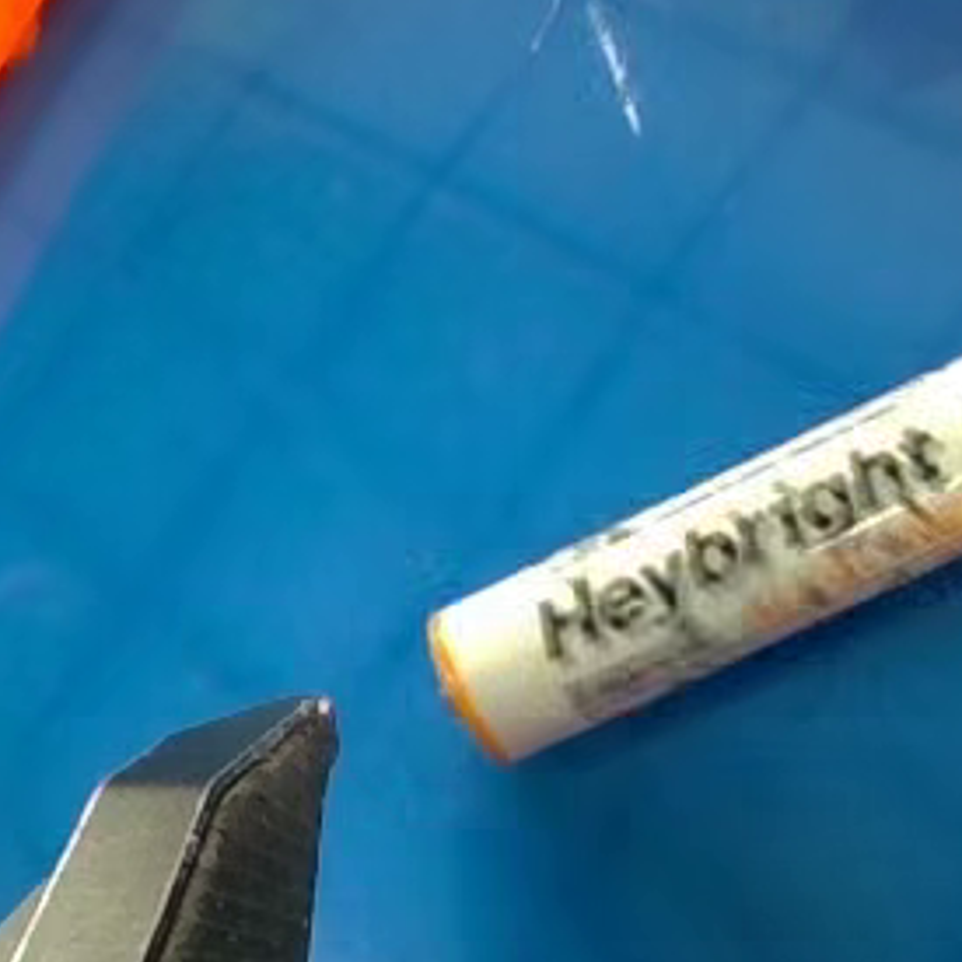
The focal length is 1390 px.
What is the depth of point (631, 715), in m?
0.117
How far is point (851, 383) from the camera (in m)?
0.121
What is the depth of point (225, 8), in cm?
15.9
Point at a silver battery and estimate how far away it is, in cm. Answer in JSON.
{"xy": [746, 557], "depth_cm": 10.7}
